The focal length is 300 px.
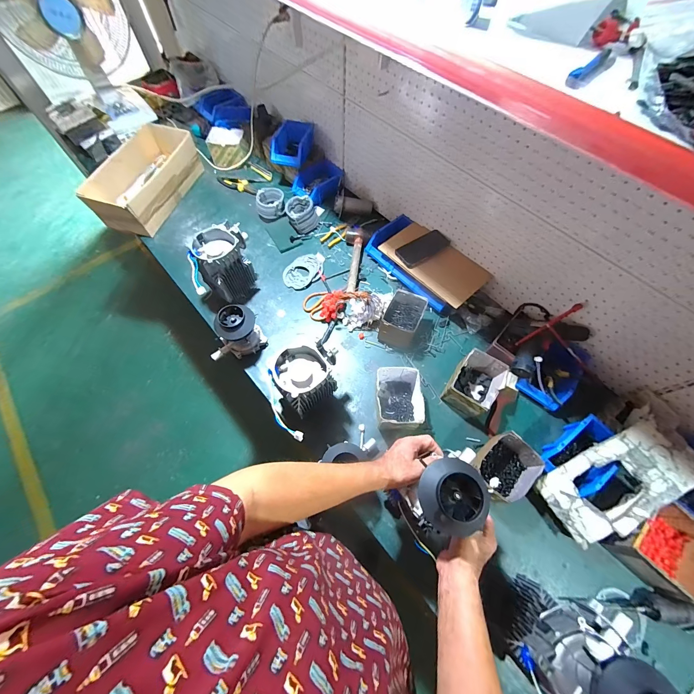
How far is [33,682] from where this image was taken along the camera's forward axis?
0.379 feet

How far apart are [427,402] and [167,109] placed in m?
1.849

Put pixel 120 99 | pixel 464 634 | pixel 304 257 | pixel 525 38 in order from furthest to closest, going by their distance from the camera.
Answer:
pixel 120 99 → pixel 304 257 → pixel 525 38 → pixel 464 634

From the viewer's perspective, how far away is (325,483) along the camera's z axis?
0.424 metres

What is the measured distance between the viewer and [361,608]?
31.1cm

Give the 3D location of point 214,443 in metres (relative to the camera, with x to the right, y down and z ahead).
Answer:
(-0.669, 0.490, 1.498)

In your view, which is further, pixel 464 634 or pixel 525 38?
pixel 525 38

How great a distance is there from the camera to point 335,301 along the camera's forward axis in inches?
34.87

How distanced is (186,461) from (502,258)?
155.6 centimetres

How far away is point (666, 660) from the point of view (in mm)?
610

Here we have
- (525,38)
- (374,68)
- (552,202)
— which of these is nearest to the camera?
(525,38)

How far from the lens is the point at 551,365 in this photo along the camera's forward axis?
0.819 m

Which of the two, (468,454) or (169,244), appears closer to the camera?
(468,454)

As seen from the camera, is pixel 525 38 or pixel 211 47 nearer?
pixel 525 38

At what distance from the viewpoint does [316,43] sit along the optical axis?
0.881 metres

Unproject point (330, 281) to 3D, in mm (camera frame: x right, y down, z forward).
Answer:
(-57, -225, 1012)

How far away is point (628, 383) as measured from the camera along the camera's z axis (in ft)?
2.604

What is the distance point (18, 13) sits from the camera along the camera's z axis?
1027 millimetres

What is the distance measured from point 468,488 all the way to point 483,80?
569 mm

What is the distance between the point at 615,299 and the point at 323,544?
818 mm

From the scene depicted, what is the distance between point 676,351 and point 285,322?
0.985m

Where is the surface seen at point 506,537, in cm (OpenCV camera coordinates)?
(37.4, 44.5, 69.3)

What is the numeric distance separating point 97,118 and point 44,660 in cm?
188.8
